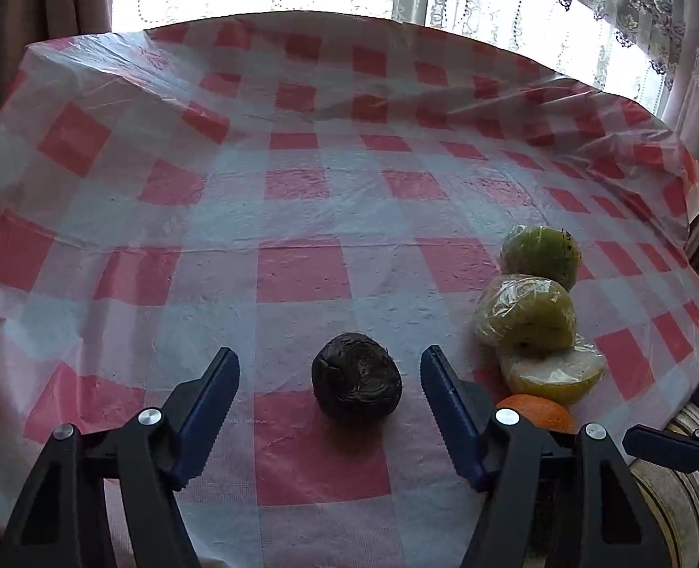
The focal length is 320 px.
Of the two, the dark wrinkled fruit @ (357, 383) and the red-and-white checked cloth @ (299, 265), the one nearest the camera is the dark wrinkled fruit.
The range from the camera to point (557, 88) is forty-six centimetres.
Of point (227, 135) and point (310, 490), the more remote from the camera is point (227, 135).
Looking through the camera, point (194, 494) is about ten centimetres away.
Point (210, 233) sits twenty-two centimetres from the camera.
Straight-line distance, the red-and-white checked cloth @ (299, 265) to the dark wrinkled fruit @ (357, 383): ten centimetres.
